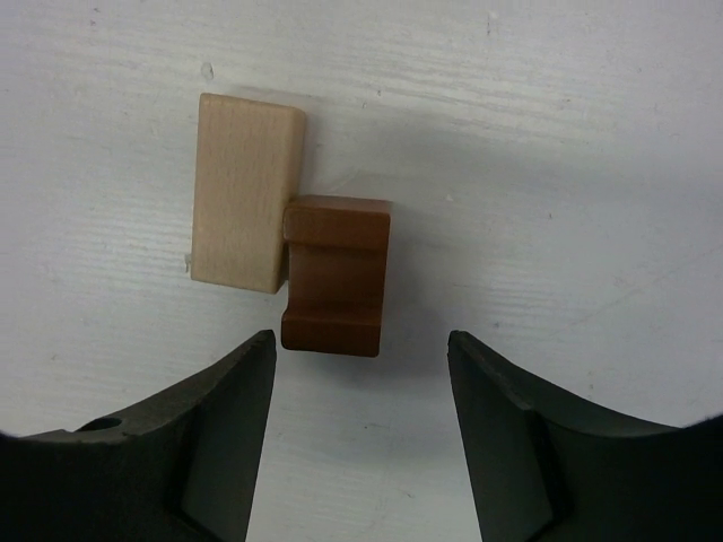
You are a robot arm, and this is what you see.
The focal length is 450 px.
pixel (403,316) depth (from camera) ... 15.8 cm
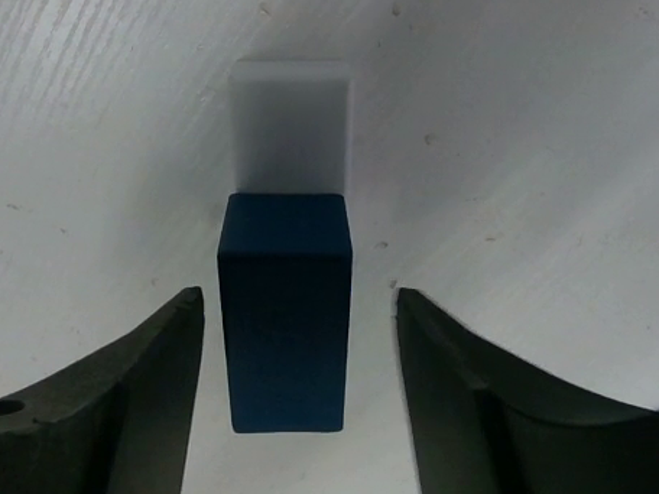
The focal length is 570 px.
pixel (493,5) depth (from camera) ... 13.8 cm
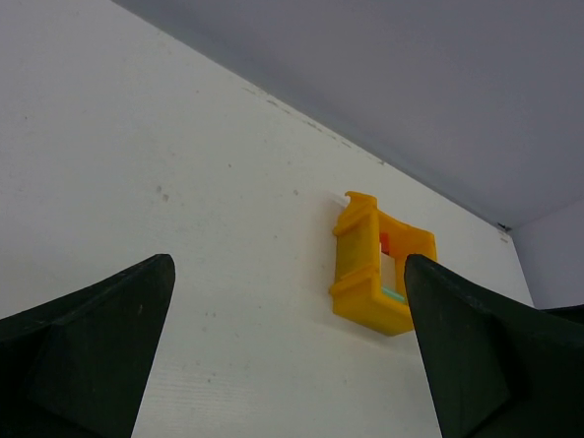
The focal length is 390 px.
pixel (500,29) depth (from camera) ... 52.1 cm
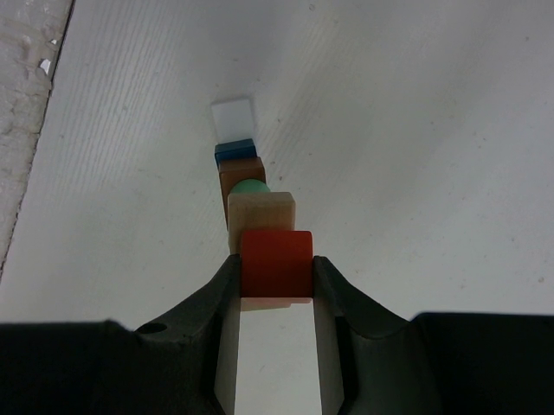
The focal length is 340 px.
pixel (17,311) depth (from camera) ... 31.5 cm
